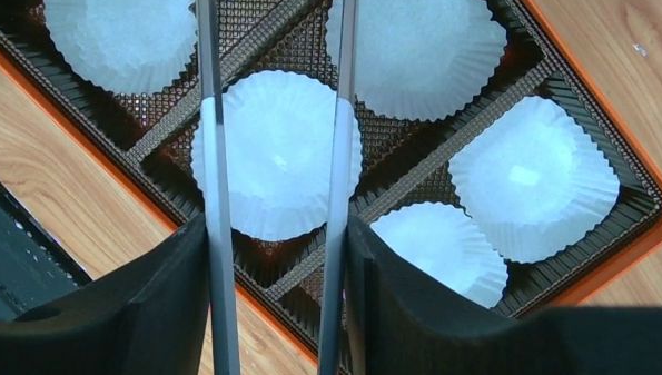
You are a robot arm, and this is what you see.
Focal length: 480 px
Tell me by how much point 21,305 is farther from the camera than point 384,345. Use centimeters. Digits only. 23.1
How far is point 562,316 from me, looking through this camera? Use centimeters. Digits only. 3.5
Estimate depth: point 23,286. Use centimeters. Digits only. 30.5
